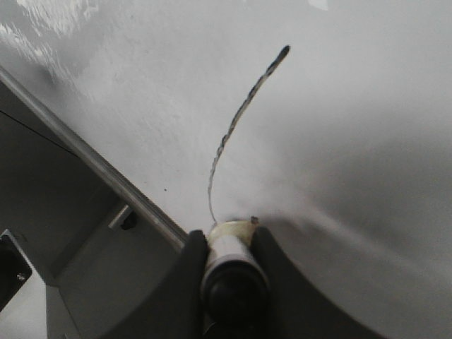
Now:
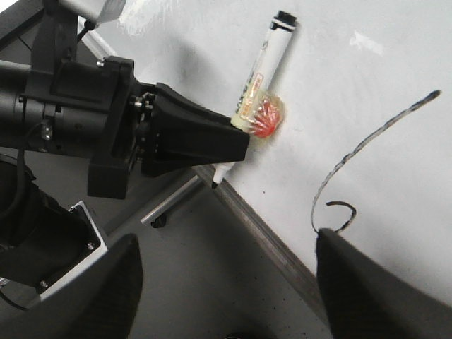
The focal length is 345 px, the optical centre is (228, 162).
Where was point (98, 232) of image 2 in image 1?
[28, 260]
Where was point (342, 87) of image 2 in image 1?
[201, 60]
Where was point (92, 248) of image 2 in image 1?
[24, 278]
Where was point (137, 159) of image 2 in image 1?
moved
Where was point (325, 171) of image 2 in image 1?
[210, 158]
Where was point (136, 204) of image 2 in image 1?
[101, 210]
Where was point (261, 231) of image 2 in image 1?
[172, 232]
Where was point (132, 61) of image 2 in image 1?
moved
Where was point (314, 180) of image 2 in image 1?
[203, 169]
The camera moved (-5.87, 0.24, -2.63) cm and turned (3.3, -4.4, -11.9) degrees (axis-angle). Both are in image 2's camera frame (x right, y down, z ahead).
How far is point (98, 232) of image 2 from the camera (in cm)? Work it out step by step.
In image 1: (28, 260)
Lens distortion: small
With the camera's turn undone = (28, 260) rotated by (-3.3, 4.4, 11.9) degrees = (42, 237)
Disparity in x = 42 - 98 = -56 px
Pixels from centre = 42 - 228 = -186 px
Depth = (focal length · move right - pixels from centre · move ahead) / disparity = (345 · (-5.87) - (-186) · (-2.63)) / (-56) = (-2025.15 - 489.18) / (-56) = -2514.33 / (-56) = 44.9 cm
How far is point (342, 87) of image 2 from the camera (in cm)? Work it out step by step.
In image 1: (201, 60)
Lens distortion: small
With the camera's turn undone = (201, 60) rotated by (-3.3, 4.4, 11.9) degrees = (247, 81)
Disparity in x = 247 - 342 = -95 px
Pixels from centre = 247 - 228 = 19 px
Depth = (focal length · move right - pixels from centre · move ahead) / disparity = (345 · (-5.87) - 19 · (-2.63)) / (-95) = (-2025.15 - (-49.97)) / (-95) = -1975.18 / (-95) = 20.8 cm
